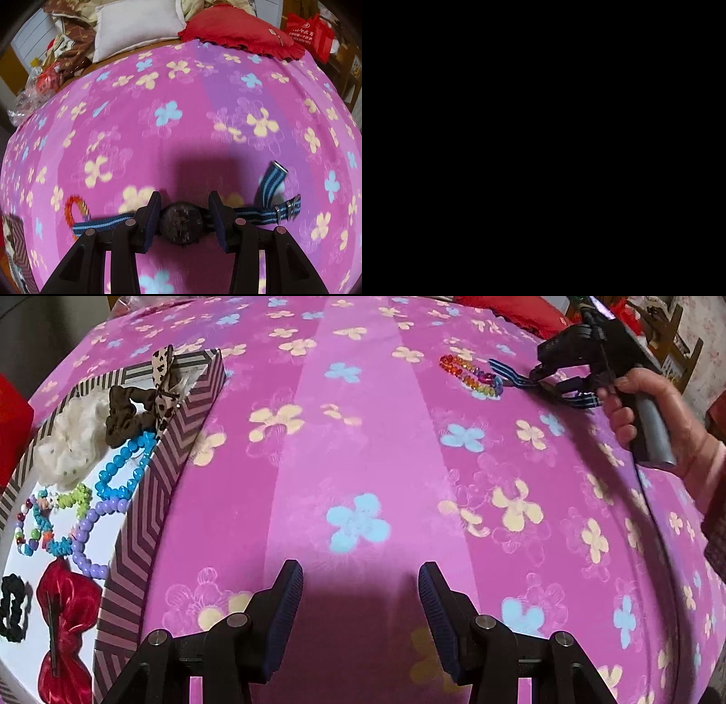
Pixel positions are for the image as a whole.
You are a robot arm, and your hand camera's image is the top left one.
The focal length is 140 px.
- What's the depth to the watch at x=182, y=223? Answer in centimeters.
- About 10.6 cm.
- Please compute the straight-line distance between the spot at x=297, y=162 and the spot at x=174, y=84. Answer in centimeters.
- About 20.7 cm.
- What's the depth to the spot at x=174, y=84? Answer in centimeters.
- About 19.7 cm.
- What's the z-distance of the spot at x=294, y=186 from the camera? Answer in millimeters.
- About 117 mm.
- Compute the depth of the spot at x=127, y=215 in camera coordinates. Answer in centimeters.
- About 12.6 cm.
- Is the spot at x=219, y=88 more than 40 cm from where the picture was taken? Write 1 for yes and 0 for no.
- 0
